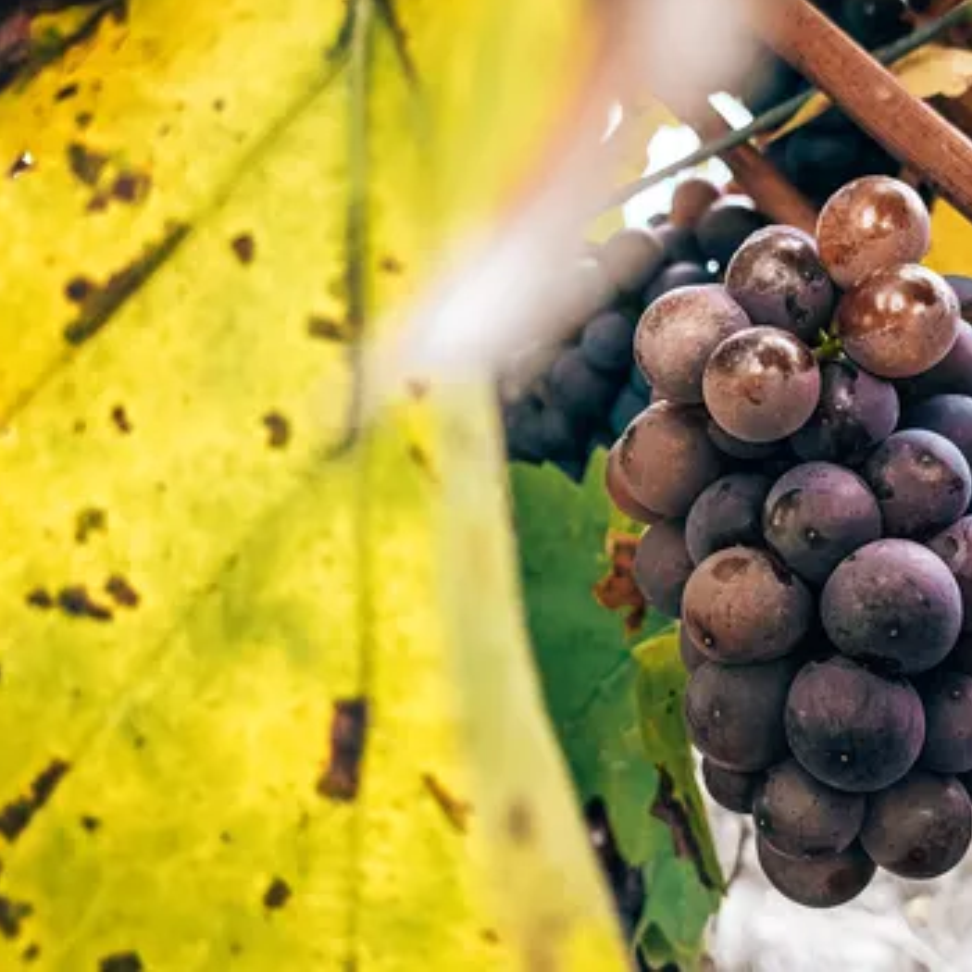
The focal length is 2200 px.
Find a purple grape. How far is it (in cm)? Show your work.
Position in the image: (892, 606)
Opposite edges: (826, 584), (959, 631)
Size in the image = √((959 - 826)² + (631 - 584)²) = 141 px
Physical size ≈ 1.5 cm
Depth = focal length · physical size / size in the image = 2200 · 1.5 / 141 = 23.4 cm
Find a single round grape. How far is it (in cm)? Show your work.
Position in the image: (853, 726)
Opposite edges: (790, 692), (915, 759)
Size in the image = √((915 - 790)² + (759 - 692)²) = 142 px
Physical size ≈ 1.5 cm
Depth = focal length · physical size / size in the image = 2200 · 1.5 / 142 = 23.2 cm
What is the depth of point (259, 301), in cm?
17.4
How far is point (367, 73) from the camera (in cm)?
17.5
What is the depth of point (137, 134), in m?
0.18
